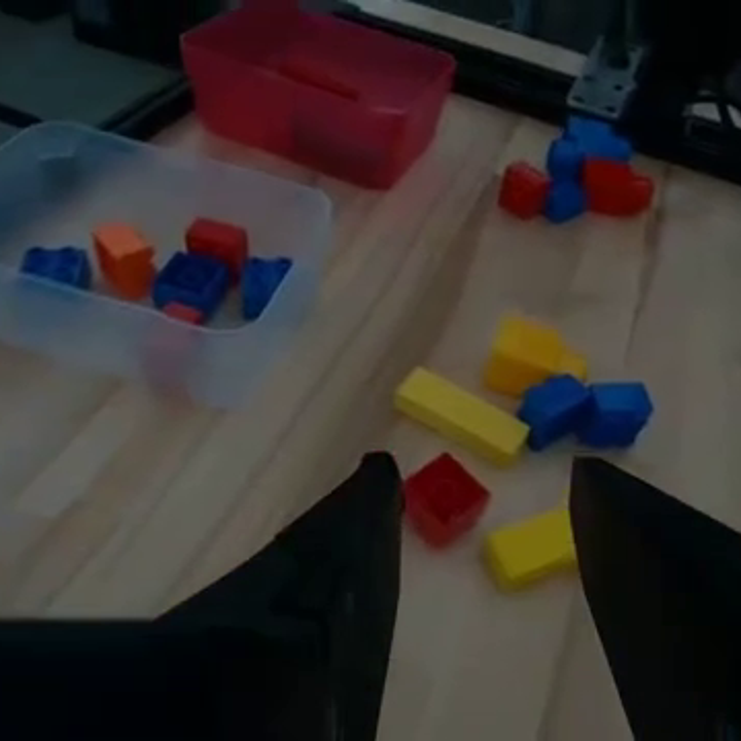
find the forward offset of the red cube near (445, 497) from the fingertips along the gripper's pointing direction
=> Estimated 17.9 cm.
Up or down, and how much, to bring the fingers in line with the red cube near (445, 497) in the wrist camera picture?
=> The red cube near (445, 497) is 10.5 cm down.
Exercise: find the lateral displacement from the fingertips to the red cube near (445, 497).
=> Roughly 0.6 cm left for the red cube near (445, 497).
